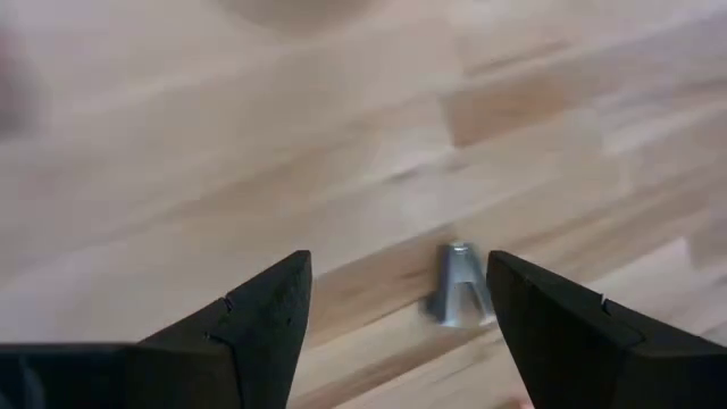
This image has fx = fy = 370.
The photo places the boards seen at column 329, row 170 at a depth of two hundred twenty-nine millimetres.
Seen from the wrist camera, the boards seen at column 329, row 170 are offset from the fingertips by thirty-three millimetres to the left.
